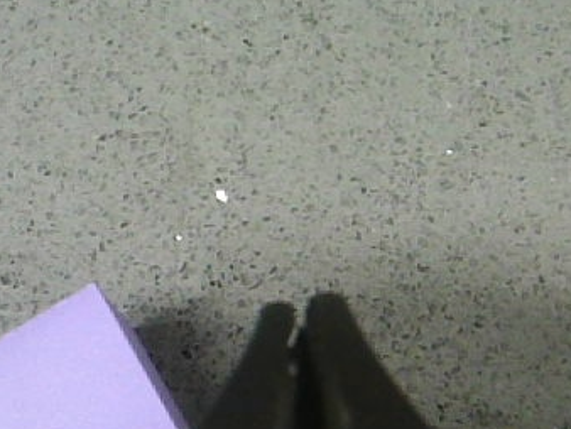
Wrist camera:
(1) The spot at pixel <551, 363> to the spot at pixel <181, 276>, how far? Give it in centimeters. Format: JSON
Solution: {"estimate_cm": 12.5}
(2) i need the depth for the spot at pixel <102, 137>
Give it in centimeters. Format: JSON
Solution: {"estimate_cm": 30.2}
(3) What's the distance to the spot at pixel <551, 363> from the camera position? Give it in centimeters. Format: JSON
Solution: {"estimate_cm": 27.6}
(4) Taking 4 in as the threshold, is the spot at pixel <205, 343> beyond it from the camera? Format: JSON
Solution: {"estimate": true}
